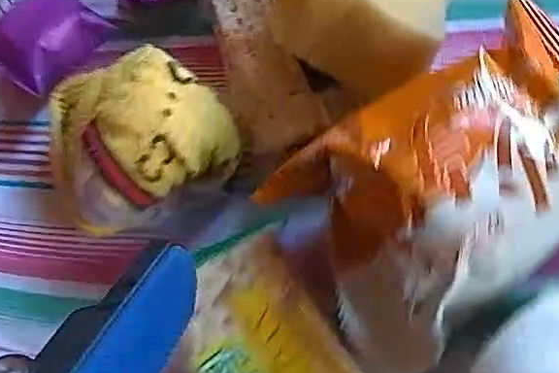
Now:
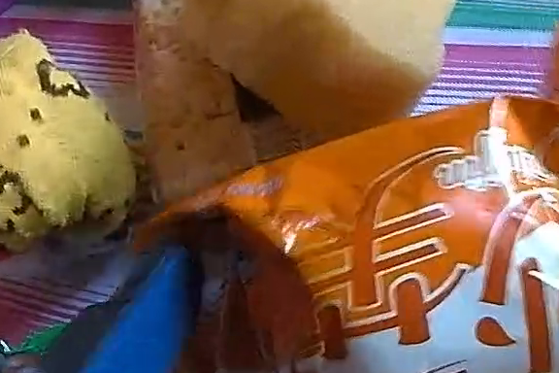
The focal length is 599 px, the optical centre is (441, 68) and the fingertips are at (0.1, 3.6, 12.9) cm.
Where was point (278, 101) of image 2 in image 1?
[339, 75]
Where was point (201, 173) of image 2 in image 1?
[292, 129]
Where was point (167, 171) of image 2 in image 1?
[265, 133]
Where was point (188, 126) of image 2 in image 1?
[274, 102]
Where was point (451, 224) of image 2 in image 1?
[471, 130]
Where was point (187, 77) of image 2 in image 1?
[268, 70]
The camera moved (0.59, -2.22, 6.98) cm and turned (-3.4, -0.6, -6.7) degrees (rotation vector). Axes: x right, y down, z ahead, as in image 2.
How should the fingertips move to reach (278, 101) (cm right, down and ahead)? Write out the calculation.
Same point in image 1: (339, 75)
Lens distortion: small
With the camera's turn undone = (339, 75) rotated by (3.4, 0.6, 6.7) degrees = (347, 28)
Parallax in y = 28 - 101 = -73 px
Pixels from centre = 28 - 68 = -40 px
Depth = (focal length * move down - pixels from centre * move ahead) / parallax = (599 * (-2.22) - (-40) * 6.98) / (-73) = (-1329.78 - (-279.2)) / (-73) = -1050.58 / (-73) = 14.4 cm
Right of the camera = (x - centre x) * depth / focal length = (278 - 441) * 14.4 / 599 = -3.9 cm
Down from the camera = (y - centre y) * depth / focal length = (101 - 68) * 14.4 / 599 = 0.8 cm
From the fingertips = (right, down, depth) - fingertips = (-3.9, 0.8, 14.4) - (0.1, 3.6, 12.9) = (-4.0, -2.8, 1.5) cm
Between the fingers? no
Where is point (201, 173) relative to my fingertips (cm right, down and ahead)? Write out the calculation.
Same point in image 1: (292, 129)
Lens distortion: noticeable, but triangulation still works here
With the camera's turn undone = (292, 129) rotated by (3.4, 0.6, 6.7) degrees = (295, 76)
Parallax in y = 76 - 173 = -97 px
Pixels from centre = 76 - 68 = 8 px
Depth = (focal length * move down - pixels from centre * move ahead) / parallax = (599 * (-2.22) - 8 * 6.98) / (-97) = (-1329.78 - 55.84) / (-97) = -1385.62 / (-97) = 14.3 cm
Right of the camera ≈ -6.2 cm
Down from the camera ≈ 2.7 cm
From the fingertips = (right, down, depth) - fingertips = (-6.2, 2.7, 14.3) - (0.1, 3.6, 12.9) = (-6.3, -0.9, 1.4) cm
Between the fingers? no
